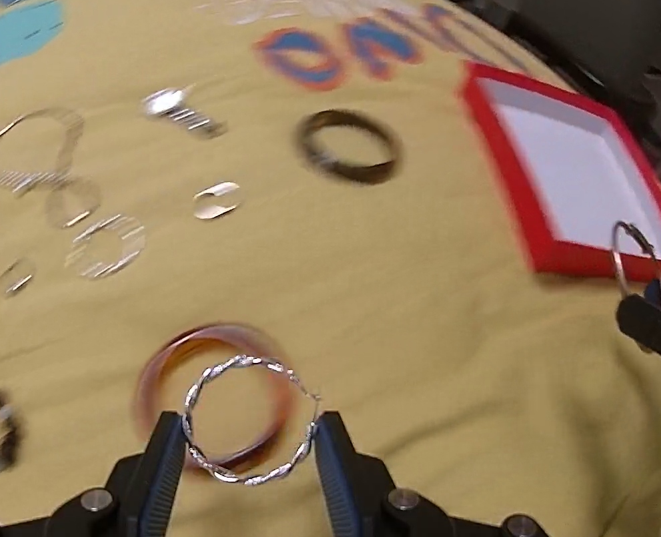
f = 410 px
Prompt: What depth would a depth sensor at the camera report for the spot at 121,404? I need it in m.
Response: The camera is 0.177 metres from the spot at 121,404.

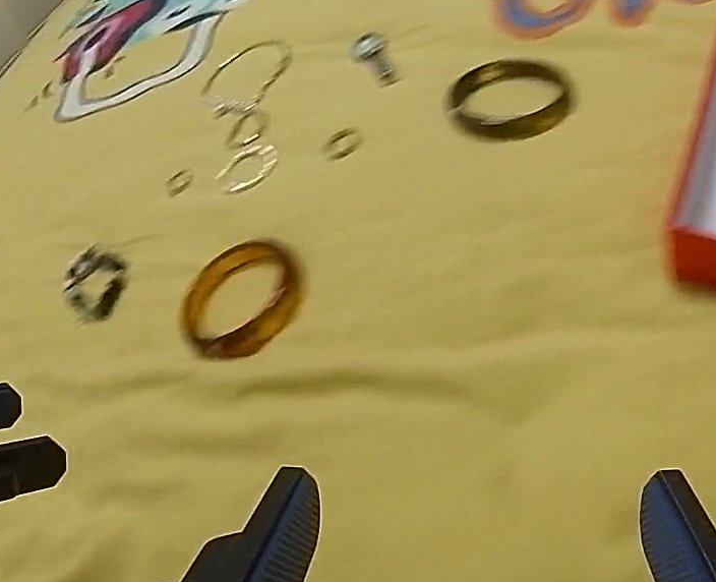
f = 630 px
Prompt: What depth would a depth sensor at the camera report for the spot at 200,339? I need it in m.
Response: The camera is 0.344 metres from the spot at 200,339.

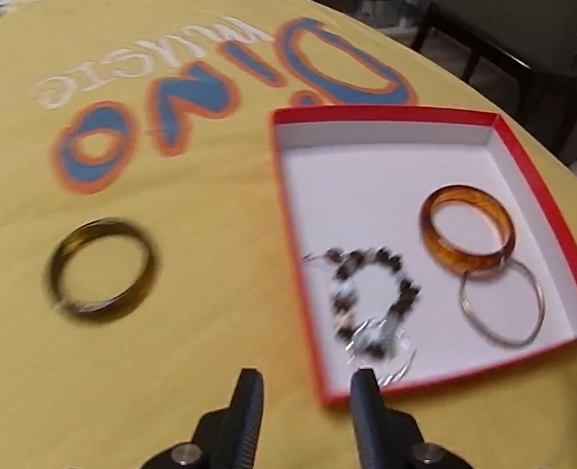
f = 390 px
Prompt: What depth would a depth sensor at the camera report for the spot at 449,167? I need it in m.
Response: The camera is 0.309 metres from the spot at 449,167.

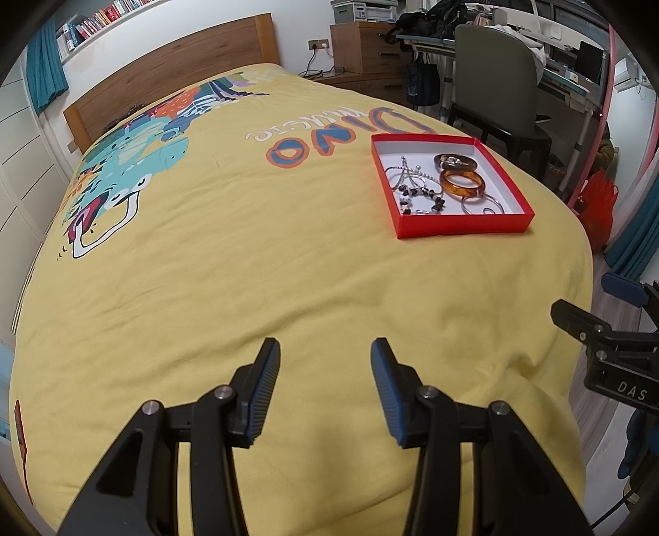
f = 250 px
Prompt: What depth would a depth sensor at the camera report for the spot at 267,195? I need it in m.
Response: The camera is 0.354 metres from the spot at 267,195.

